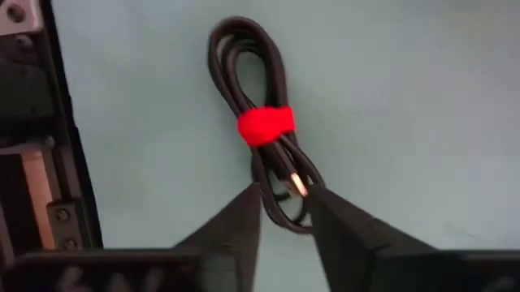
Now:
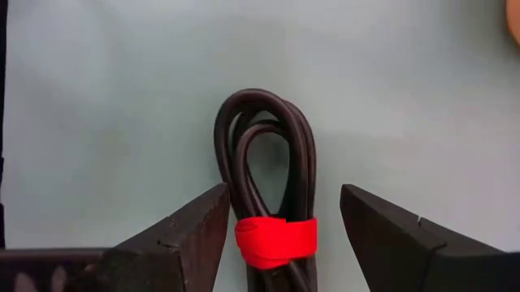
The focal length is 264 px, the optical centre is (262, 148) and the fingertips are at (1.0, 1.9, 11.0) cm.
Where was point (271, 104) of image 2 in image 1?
[250, 28]
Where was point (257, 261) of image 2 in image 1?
[256, 139]
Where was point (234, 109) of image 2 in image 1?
[221, 33]
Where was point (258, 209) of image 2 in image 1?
[250, 106]
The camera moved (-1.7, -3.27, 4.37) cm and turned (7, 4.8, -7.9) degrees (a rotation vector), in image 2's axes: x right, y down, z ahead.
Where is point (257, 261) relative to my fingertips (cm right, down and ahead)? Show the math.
Same point in image 1: (256, 139)
Lens distortion: small
Corrected for the turn = (256, 139) rotated by (-7, -4.8, 7.9) degrees = (233, 169)
Shift in y = 169 − 261 = -92 px
Pixels from centre = 169 − 148 = 21 px
Depth = (focal length × move down − pixels from centre × move ahead) ÷ shift = (264 × (-3.27) − 21 × 4.37) ÷ (-92) = (-863.28 − 91.77) ÷ (-92) = -955.05 ÷ (-92) = 10.4 cm
Right of the camera = (x − centre x) × depth ÷ focal length = (257 − 262) × 10.4 ÷ 264 = -0.2 cm
Down from the camera = (y − centre y) × depth ÷ focal length = (261 − 148) × 10.4 ÷ 264 = 4.5 cm
From the fingertips = (right, down, depth) − fingertips = (-0.2, 4.5, 10.4) − (1.0, 1.9, 11.0) = (-1.2, 2.6, -0.6) cm
If I closed now, would that point be between the fingertips? no
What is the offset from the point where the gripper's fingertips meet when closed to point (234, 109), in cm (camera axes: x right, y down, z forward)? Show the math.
Same point in image 1: (221, 33)
Lens distortion: small
Corrected for the turn = (221, 33) rotated by (-7, -4.8, 7.9) degrees = (214, 62)
Shift in y = 62 − 109 = -47 px
Pixels from centre = 62 − 148 = -86 px
Depth = (focal length × move down − pixels from centre × move ahead) ÷ shift = (264 × (-3.27) − (-86) × 4.37) ÷ (-47) = (-863.28 − (-375.82)) ÷ (-47) = -487.46 ÷ (-47) = 10.4 cm
Right of the camera = (x − centre x) × depth ÷ focal length = (234 − 262) × 10.4 ÷ 264 = -1.1 cm
Down from the camera = (y − centre y) × depth ÷ focal length = (109 − 148) × 10.4 ÷ 264 = -1.5 cm
From the fingertips = (right, down, depth) − fingertips = (-1.1, -1.5, 10.4) − (1.0, 1.9, 11.0) = (-2.1, -3.4, -0.6) cm
If I closed now, would that point be between the fingertips? no
